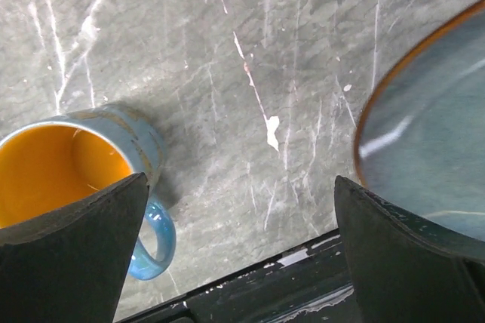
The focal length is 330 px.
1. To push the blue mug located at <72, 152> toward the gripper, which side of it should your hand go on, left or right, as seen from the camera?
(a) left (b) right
a
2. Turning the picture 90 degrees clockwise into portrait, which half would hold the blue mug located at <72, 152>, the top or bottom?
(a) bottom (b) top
b
